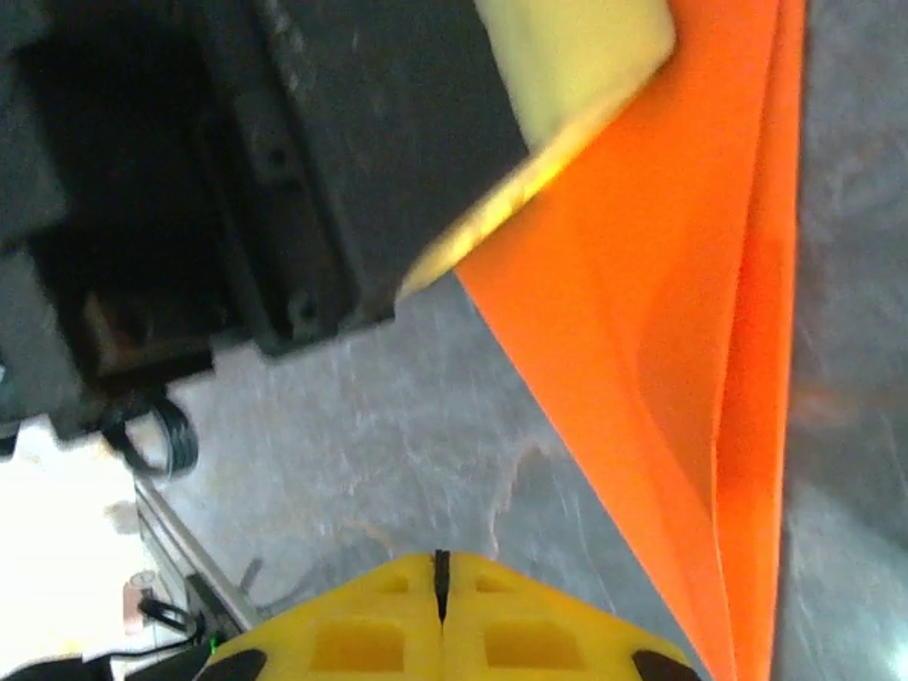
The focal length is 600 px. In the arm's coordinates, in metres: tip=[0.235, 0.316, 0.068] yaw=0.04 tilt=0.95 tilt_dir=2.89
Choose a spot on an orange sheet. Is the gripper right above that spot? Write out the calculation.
Orange sheet: pixel (636, 290)
Where the gripper would land: (648, 497)
Offset right in the picture ≈ -0.005 m
Offset up in the picture ≈ 0.042 m
Picture right, in the arm's axes = (cos(yaw), sin(yaw)) = (cos(0.04), sin(0.04)) = (0.999, 0.040)
Picture up, in the arm's axes = (-sin(yaw), cos(yaw)) = (-0.040, 0.999)
Move = offset right × picture right + offset up × picture up = -0.005 × (0.999, 0.040) + 0.042 × (-0.040, 0.999) = (-0.007, 0.042) m
Goal = tip + move = (0.235, 0.316) + (-0.007, 0.042) = (0.228, 0.358) m
Distance to move = √((-0.007)² + 0.042²) = 0.043 m
Lined up (within 0.02 m)? 0.043 ≥ 0.02, so no
